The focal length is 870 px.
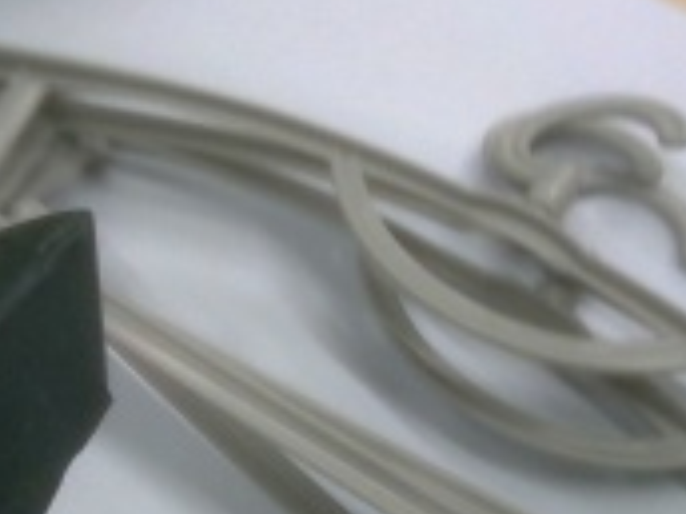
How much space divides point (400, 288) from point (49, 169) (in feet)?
0.404

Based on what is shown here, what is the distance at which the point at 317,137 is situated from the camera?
0.299 meters

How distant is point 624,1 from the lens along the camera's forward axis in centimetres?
40.9

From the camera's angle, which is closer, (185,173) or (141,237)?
(141,237)

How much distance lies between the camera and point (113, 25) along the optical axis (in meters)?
0.360

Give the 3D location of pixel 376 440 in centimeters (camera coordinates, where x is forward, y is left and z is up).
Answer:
(23.8, -0.9, -4.9)

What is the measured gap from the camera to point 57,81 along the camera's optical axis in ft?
0.968

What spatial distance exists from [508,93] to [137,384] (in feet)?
0.634

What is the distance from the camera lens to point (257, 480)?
0.758ft

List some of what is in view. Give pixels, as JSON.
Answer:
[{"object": "hanger bars", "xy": [404, 272]}]

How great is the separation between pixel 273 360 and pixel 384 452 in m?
0.044

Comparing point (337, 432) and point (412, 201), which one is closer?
point (337, 432)

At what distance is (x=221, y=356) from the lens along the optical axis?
9.84 inches

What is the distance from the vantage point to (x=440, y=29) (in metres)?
0.378

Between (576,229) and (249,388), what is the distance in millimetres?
132

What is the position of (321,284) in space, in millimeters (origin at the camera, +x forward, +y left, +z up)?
(276, 7, -8)

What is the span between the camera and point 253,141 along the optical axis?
28.9 cm

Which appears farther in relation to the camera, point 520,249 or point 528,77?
point 528,77
